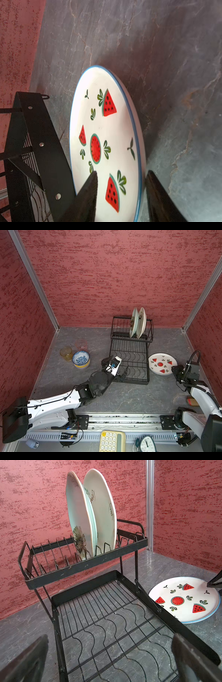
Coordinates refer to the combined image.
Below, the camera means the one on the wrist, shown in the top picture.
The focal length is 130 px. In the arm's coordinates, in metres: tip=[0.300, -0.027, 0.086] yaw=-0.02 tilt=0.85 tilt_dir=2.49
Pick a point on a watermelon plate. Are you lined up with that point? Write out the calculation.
Watermelon plate: at (107, 124)
Where the gripper would land if lowered vertically: (159, 152)
Gap right in the picture ≈ -0.064 m
Gap up in the picture ≈ 0.029 m
Picture right, in the arm's axes = (cos(yaw), sin(yaw)) = (cos(-0.02), sin(-0.02)) = (1.000, -0.020)
Picture up, in the arm's axes = (-sin(yaw), cos(yaw)) = (0.020, 1.000)
Move = gap right × picture right + gap up × picture up = -0.064 × (1.000, -0.020) + 0.029 × (0.020, 1.000) = (-0.063, 0.030) m
New position = tip + move = (0.300, -0.027) + (-0.063, 0.030) = (0.237, 0.003) m
Length of the move = √((-0.063)² + 0.030²) = 0.070 m
Lined up (within 0.02 m)? 0.070 ≥ 0.02, so no
